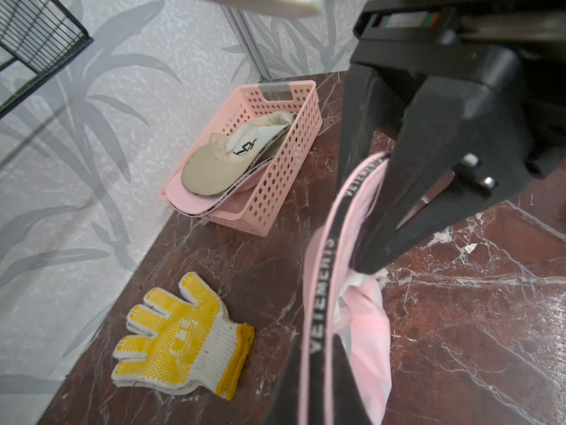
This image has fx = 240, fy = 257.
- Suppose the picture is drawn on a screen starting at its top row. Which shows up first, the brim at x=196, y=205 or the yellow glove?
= the brim
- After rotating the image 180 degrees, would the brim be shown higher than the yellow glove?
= no
